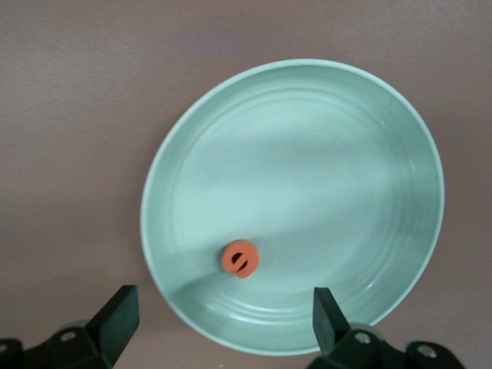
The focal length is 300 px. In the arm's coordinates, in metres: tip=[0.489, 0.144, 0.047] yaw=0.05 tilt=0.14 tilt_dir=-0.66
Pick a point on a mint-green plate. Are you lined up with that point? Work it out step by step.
Mint-green plate: pixel (303, 157)
Spot straight below the gripper: (224, 259)
Gap right in the image ≈ 0.054 m
Gap up in the image ≈ 0.068 m
Image right, in the arm's axes = (cos(yaw), sin(yaw)) = (cos(0.05), sin(0.05)) = (0.999, 0.050)
Image up, in the arm's axes = (-sin(yaw), cos(yaw)) = (-0.050, 0.999)
Move = gap right × image right + gap up × image up = 0.054 × (0.999, 0.050) + 0.068 × (-0.050, 0.999) = (0.051, 0.071) m
Target = tip + move = (0.489, 0.144) + (0.051, 0.071) = (0.540, 0.215) m
Distance to move = √(0.051² + 0.071²) = 0.087 m
Lined up (within 0.02 m)? 0.087 ≥ 0.02, so no
